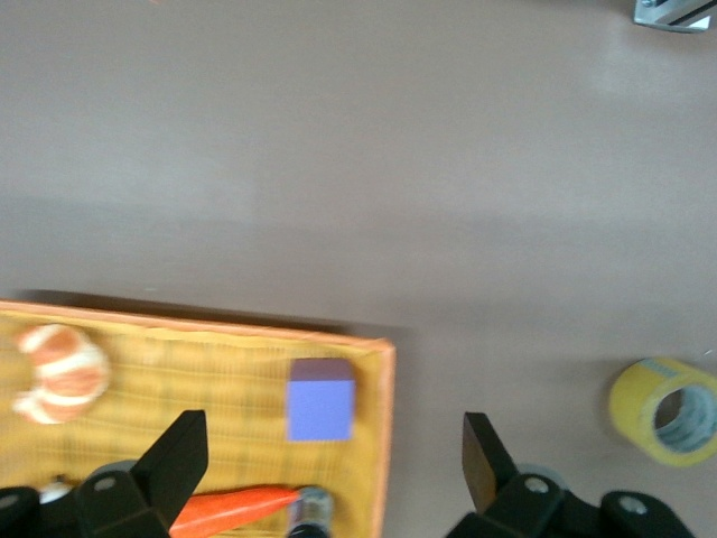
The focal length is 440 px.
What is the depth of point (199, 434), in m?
0.15
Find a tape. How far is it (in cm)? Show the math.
Position in the image: (683, 442)
Edges: (663, 358), (663, 463)
Span in the image = 463 - 358 = 105 px
True span ~ 11.4 cm
Depth = focal length * true span / span in the image = 440 * 11.4 / 105 = 47.8 cm
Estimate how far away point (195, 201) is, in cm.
43.6
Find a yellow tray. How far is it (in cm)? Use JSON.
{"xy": [173, 364], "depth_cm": 45.1}
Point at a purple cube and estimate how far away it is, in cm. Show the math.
Position in the image: (319, 398)
Edges: (320, 359), (320, 439)
Span in the image = 439 - 359 = 80 px
True span ~ 7.8 cm
Depth = focal length * true span / span in the image = 440 * 7.8 / 80 = 42.9 cm
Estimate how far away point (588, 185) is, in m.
0.47
